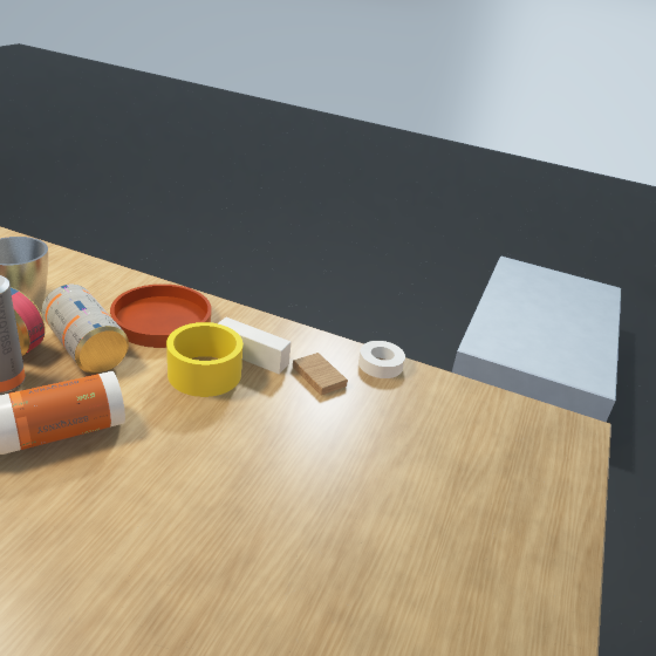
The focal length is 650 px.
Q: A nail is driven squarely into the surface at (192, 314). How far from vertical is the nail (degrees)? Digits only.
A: 0
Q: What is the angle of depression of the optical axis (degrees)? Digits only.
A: 32
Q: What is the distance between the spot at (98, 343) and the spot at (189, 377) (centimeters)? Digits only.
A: 11.4
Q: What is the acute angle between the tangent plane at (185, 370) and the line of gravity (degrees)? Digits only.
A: 0
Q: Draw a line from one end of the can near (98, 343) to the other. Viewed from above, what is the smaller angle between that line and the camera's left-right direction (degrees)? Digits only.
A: 52
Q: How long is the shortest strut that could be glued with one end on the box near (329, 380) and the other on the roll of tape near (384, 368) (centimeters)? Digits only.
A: 4.0
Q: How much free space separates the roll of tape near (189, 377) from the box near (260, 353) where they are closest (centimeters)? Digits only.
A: 0.7
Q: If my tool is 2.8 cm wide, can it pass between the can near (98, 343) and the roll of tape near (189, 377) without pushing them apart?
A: yep
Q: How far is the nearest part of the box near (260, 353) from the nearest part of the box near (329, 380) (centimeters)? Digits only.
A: 0.6
